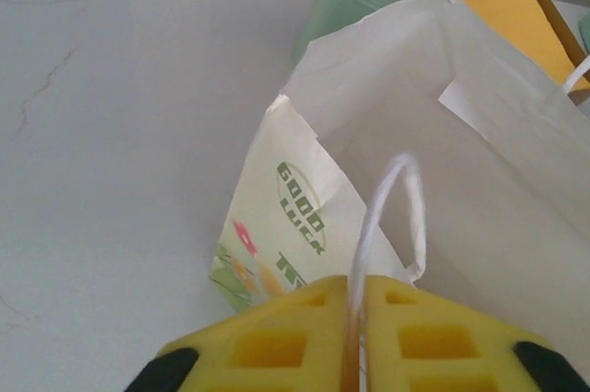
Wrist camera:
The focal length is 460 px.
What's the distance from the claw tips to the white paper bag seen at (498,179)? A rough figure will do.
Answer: 18 centimetres.
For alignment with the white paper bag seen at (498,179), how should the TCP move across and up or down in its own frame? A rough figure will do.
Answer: 8 centimetres right; 6 centimetres down.
